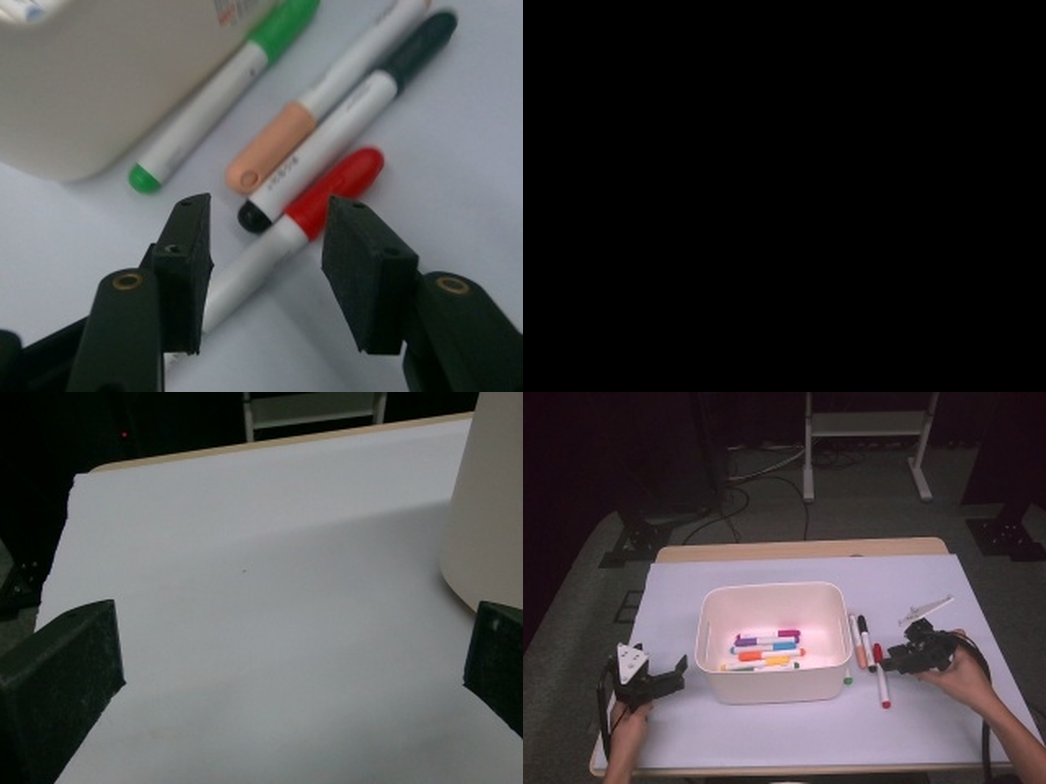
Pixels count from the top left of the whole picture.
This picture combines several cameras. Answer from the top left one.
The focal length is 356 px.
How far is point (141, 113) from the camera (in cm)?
16.0
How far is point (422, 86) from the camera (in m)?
0.166
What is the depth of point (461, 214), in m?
0.146
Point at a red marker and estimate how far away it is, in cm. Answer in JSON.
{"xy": [313, 212], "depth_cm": 14.2}
